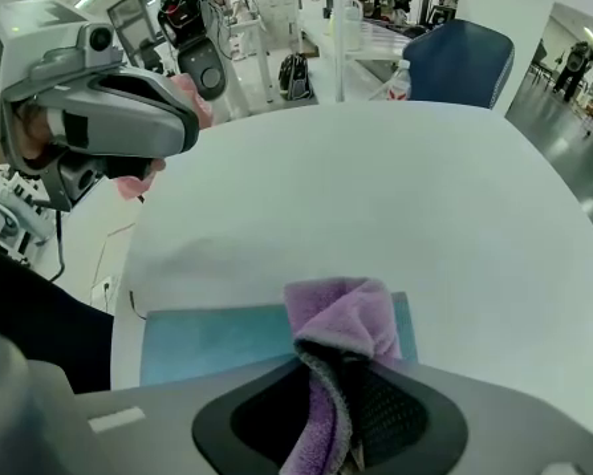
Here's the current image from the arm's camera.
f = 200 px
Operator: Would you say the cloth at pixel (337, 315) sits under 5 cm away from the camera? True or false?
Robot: false
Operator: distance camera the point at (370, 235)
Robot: 16 cm.
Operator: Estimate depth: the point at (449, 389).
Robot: That's 5 cm.
